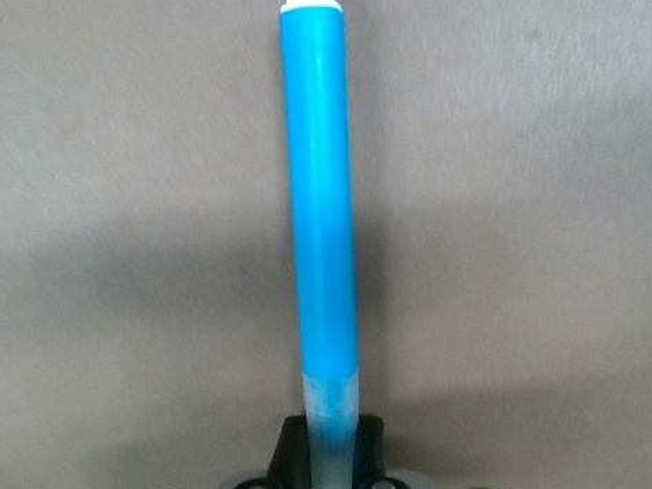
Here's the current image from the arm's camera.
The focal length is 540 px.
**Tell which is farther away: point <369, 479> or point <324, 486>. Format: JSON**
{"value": "point <324, 486>"}

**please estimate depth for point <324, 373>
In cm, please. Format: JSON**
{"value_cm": 13.6}

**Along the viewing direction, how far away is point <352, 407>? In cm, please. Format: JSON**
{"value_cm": 14.0}

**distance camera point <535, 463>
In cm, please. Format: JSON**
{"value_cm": 15.2}

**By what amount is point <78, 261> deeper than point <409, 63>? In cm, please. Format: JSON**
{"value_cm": 2.5}

